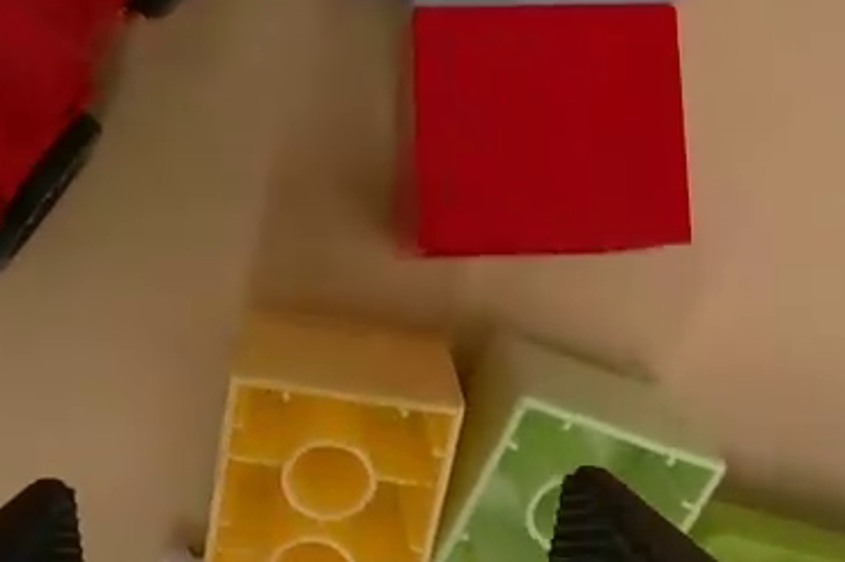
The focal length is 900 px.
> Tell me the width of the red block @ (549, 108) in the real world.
1.3 in
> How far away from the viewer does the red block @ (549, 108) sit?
4.3 in
